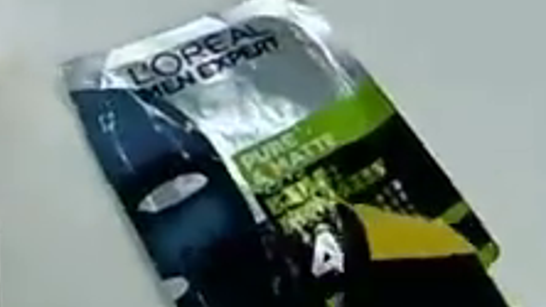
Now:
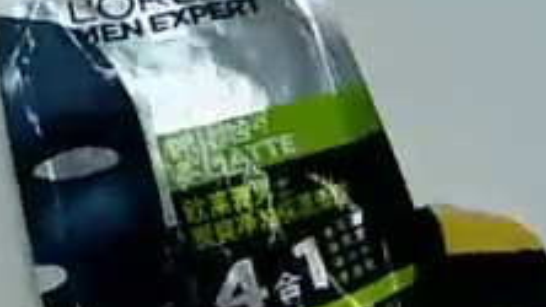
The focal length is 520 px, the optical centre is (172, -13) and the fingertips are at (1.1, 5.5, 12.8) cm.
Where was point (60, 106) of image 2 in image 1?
[146, 151]
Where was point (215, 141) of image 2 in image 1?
[275, 150]
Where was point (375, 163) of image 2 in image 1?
[399, 139]
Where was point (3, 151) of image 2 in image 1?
[110, 196]
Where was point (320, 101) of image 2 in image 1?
[344, 103]
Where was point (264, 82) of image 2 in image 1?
[298, 99]
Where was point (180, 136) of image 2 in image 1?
[249, 152]
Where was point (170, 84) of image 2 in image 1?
[229, 115]
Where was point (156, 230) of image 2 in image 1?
[250, 228]
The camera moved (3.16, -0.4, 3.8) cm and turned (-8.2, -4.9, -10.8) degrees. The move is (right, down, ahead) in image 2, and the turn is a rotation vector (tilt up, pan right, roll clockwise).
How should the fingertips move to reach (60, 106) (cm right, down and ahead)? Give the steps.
Same point in image 1: (146, 151)
Lens distortion: small
Corrected for the turn = (146, 151) rotated by (8.2, 4.9, 10.8) degrees = (168, 69)
Disparity in x = 168 - 60 = 108 px
Pixels from centre = 168 - 172 = -4 px
Depth = (focal length × move right - pixels from centre × move ahead) / disparity = (520 × 3.16 - (-4) × 3.8) / 108 = (1643.2 - (-15.2)) / 108 = 1658.4 / 108 = 15.4 cm
Right of the camera ≈ -3.5 cm
Down from the camera ≈ 3.7 cm
From the fingertips = (right, down, depth) - fingertips = (-3.5, 3.7, 15.4) - (1.1, 5.5, 12.8) = (-4.6, -1.8, 2.6) cm
Between the fingers? no
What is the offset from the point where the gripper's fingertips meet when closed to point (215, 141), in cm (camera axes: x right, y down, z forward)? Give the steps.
Same point in image 1: (275, 150)
Lens distortion: small
Corrected for the turn = (275, 150) rotated by (8.2, 4.9, 10.8) degrees = (292, 94)
Disparity in x = 292 - 215 = 77 px
Pixels from centre = 292 - 172 = 120 px
Depth = (focal length × move right - pixels from centre × move ahead) / disparity = (520 × 3.16 - 120 × 3.8) / 77 = (1643.2 - 456) / 77 = 1187.2 / 77 = 15.4 cm
Right of the camera ≈ 1.3 cm
Down from the camera ≈ 4.7 cm
From the fingertips = (right, down, depth) - fingertips = (1.3, 4.7, 15.4) - (1.1, 5.5, 12.8) = (0.2, -0.8, 2.6) cm
Between the fingers? no
